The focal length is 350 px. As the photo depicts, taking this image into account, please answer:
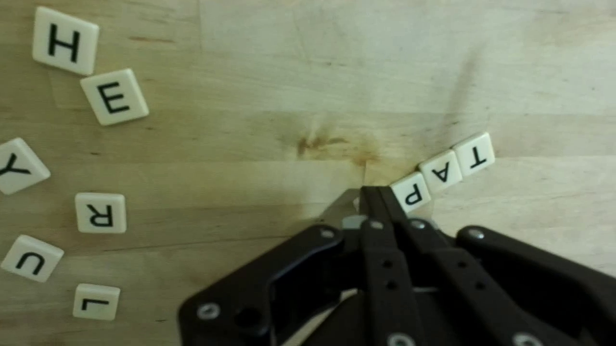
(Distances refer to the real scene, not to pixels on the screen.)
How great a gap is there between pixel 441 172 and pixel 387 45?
0.070 m

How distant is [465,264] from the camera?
97 mm

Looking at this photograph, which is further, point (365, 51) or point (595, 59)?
point (595, 59)

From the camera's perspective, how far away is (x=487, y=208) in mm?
200

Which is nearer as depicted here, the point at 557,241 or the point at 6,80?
the point at 6,80

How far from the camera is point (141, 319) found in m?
0.187

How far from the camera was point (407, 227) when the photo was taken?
126mm

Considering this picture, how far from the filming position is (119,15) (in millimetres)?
129

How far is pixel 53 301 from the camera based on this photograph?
0.173m

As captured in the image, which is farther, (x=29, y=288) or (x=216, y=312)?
(x=29, y=288)

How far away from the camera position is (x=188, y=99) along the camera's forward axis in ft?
0.478

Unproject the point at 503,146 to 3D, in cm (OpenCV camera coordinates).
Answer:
(10.0, -1.5, 18.4)

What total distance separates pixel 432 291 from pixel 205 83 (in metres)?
0.114

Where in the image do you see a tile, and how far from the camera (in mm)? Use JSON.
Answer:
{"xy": [441, 171], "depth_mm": 179}

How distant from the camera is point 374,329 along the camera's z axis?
71mm

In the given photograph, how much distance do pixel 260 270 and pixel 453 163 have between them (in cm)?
12.1

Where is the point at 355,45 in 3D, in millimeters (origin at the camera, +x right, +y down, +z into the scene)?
(19, -54, 149)

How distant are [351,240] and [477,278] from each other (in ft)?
0.151
